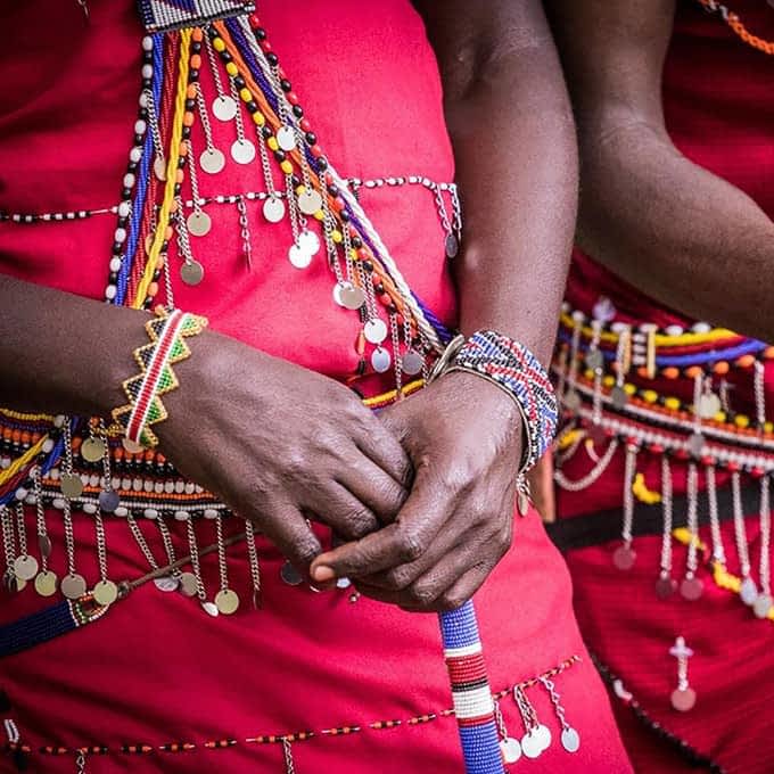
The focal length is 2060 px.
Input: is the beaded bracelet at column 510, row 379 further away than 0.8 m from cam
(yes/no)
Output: yes
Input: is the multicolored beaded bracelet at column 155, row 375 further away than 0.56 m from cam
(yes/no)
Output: yes
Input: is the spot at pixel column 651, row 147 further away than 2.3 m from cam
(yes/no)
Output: no
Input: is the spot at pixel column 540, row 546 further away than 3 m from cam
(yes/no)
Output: no
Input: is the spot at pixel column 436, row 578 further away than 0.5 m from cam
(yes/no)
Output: yes
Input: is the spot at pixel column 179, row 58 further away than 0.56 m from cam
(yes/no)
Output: yes
